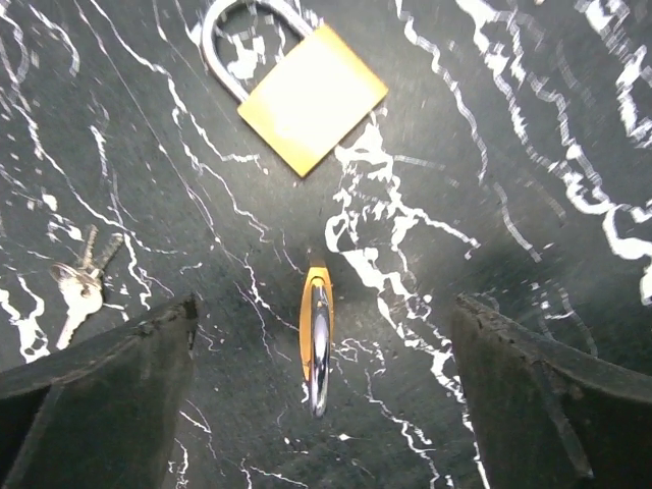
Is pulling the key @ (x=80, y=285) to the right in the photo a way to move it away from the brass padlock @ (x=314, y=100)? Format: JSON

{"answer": "no"}

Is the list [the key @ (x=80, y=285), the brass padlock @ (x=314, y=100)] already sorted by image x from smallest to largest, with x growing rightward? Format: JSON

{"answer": "yes"}

